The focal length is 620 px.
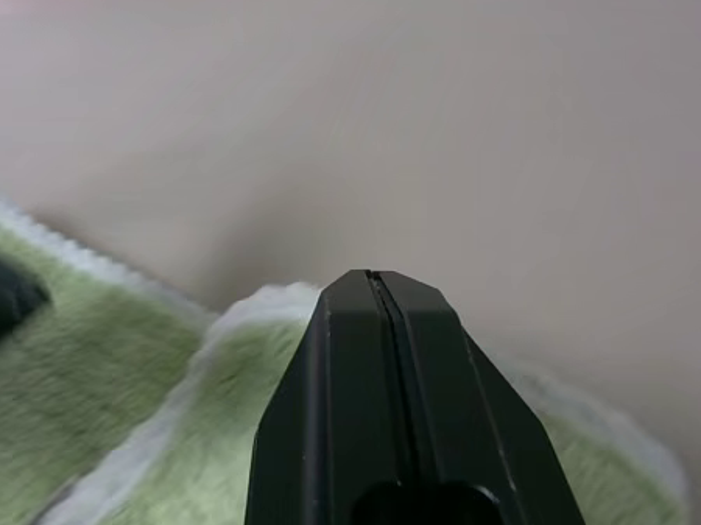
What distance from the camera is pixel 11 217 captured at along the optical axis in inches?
8.89

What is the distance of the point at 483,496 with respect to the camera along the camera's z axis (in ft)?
0.196

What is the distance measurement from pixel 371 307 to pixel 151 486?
71mm

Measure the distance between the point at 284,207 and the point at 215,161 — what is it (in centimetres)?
4.6

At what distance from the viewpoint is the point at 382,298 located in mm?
82

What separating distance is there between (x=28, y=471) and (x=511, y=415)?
0.419 feet

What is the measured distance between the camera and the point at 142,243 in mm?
204

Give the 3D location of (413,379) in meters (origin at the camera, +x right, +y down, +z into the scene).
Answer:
(0.007, 0.013, 0.069)

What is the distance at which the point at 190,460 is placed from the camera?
0.121 m

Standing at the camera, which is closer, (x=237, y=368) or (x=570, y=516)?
(x=570, y=516)

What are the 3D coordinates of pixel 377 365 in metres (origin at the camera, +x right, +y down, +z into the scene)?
(0.003, 0.011, 0.068)

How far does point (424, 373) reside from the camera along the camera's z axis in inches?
2.70

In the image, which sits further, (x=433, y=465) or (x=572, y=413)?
(x=572, y=413)

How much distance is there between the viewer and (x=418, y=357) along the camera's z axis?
7.0 centimetres

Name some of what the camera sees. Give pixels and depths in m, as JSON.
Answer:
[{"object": "towel", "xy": [16, 460], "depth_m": 0.149}]

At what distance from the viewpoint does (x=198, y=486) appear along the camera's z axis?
0.118 metres

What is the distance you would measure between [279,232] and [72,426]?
0.267ft

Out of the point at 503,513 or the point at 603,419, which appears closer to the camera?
the point at 503,513
